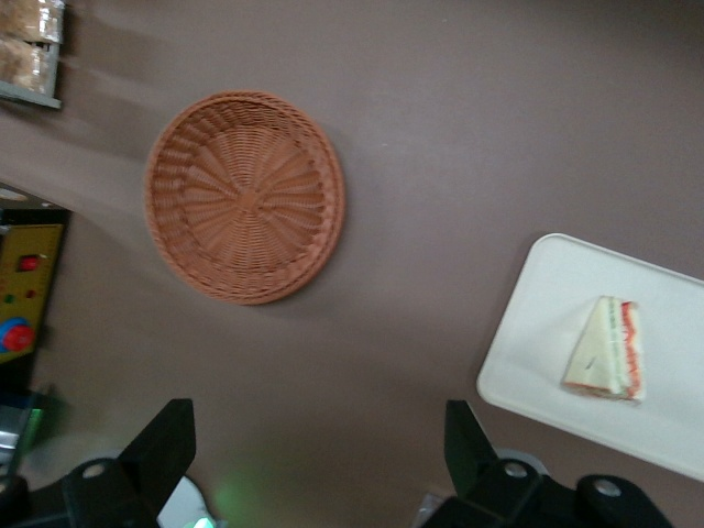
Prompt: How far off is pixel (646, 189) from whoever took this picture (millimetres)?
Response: 570 millimetres

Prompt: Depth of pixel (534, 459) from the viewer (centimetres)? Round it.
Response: 63 centimetres

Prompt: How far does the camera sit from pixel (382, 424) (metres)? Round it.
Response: 0.66 metres

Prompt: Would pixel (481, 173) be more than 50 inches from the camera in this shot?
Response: no

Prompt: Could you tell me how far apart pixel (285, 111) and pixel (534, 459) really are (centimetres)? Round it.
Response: 61 centimetres

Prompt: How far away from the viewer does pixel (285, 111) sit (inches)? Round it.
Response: 22 inches

